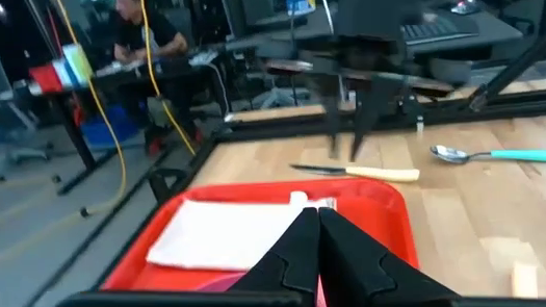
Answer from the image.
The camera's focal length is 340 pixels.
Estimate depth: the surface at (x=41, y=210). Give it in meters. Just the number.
2.55
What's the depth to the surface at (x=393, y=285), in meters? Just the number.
0.06
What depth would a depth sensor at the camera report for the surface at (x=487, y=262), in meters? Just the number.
0.35
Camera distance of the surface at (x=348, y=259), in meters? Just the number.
0.07
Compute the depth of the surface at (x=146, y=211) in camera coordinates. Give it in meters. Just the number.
2.24
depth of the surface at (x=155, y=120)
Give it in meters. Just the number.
3.30
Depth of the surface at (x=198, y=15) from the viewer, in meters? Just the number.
3.42
